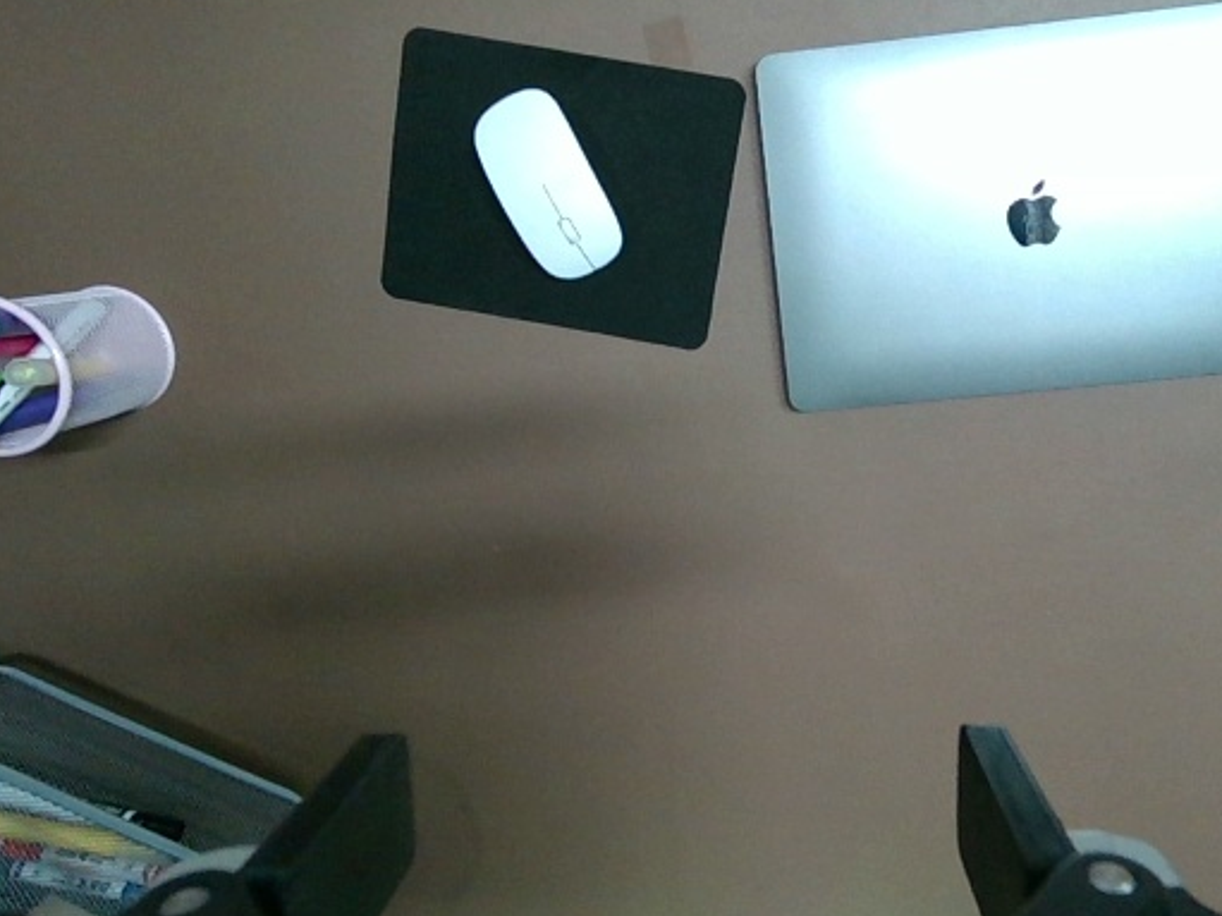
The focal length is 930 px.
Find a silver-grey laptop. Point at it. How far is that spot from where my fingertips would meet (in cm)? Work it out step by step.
Where the fingertips would meet: at (690, 750), depth ≈ 16.4 cm
Silver-grey laptop: at (1046, 204), depth ≈ 53.8 cm
Ahead = object depth - fingertip depth = 53.8 - 16.4 = 37.4 cm
Right of the fingertips ≈ 18.3 cm
Down from the fingertips ≈ -17.6 cm
Distance = √(ahead² + right² + down²) = √(37.4² + 18.3² + (-17.6)²) = 45.2 cm
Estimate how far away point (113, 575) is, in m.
0.626
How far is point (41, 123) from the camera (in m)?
0.569
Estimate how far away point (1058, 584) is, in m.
0.589
